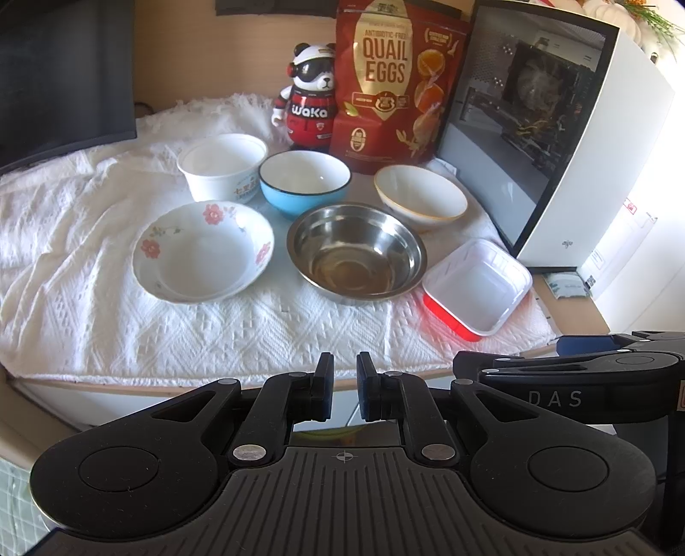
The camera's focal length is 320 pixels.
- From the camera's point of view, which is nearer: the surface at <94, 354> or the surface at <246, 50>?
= surface at <94, 354>
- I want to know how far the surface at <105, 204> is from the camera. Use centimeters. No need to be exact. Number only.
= 40
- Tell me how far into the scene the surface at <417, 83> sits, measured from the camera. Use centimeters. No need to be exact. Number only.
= 50
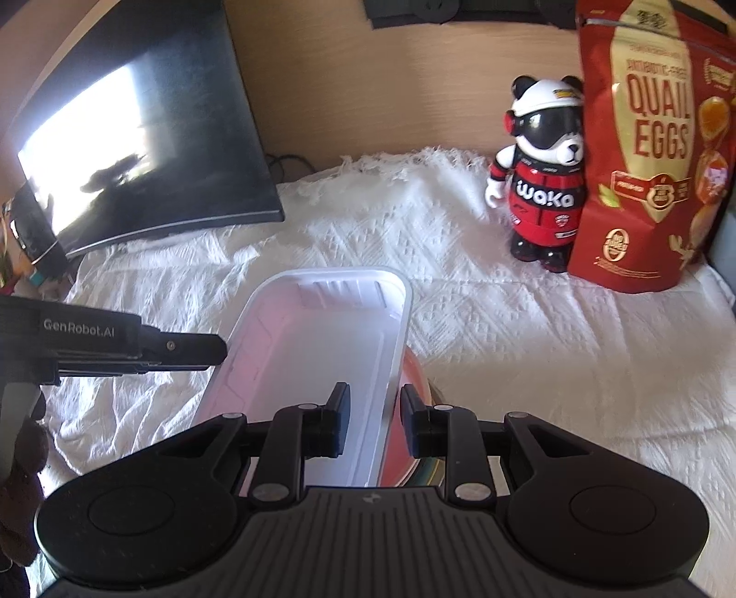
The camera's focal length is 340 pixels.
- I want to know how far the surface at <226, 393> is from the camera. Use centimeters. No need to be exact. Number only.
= 17
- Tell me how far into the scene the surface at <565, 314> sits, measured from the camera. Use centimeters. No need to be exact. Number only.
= 36
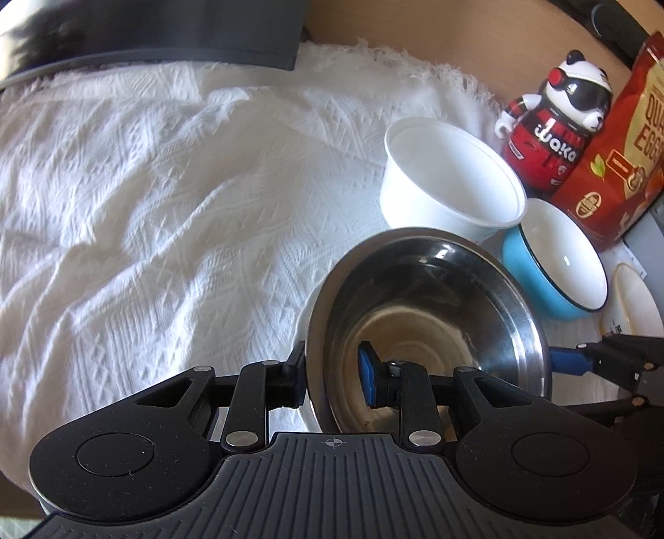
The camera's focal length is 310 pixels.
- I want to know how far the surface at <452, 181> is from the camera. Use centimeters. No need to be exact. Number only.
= 33
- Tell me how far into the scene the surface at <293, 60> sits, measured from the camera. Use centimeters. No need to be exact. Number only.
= 27
